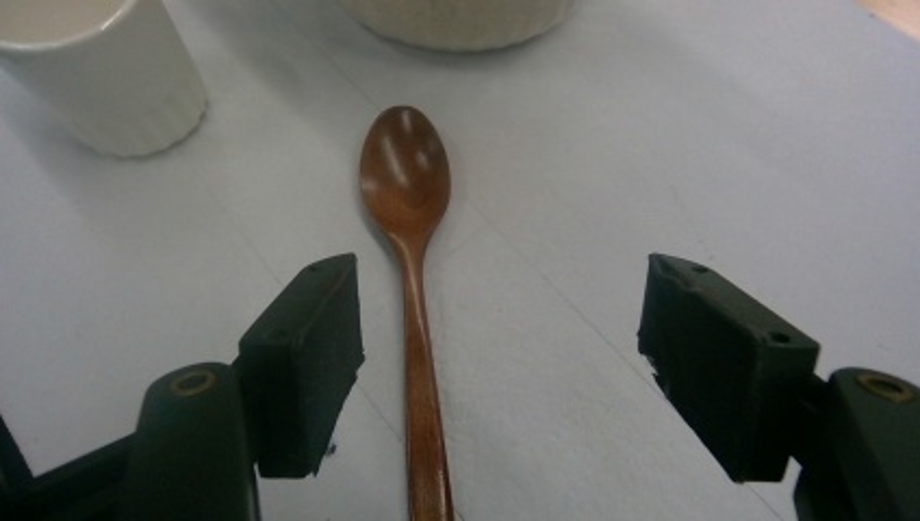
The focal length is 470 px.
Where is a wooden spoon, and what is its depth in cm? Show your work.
Position in the image: (409, 270)
Opposite edges: (404, 107), (406, 469)
Apparent size = √((406 − 404)² + (469 − 107)²) = 362 px
True size ≈ 15.7 cm
Distance = focal length × true size ÷ apparent size = 470 × 15.7 ÷ 362 = 20.4 cm
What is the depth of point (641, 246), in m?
0.227
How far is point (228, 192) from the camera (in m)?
0.221
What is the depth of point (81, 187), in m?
0.216
